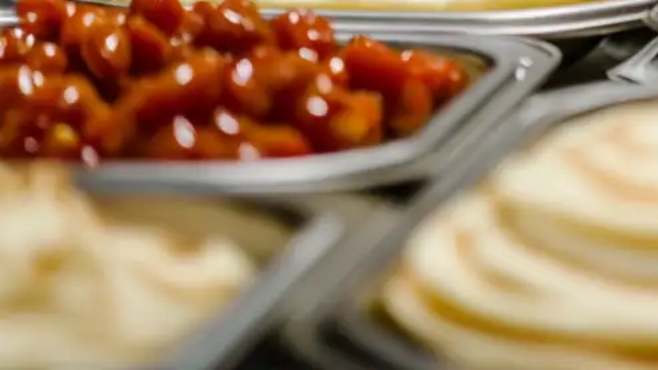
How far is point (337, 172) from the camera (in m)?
1.222
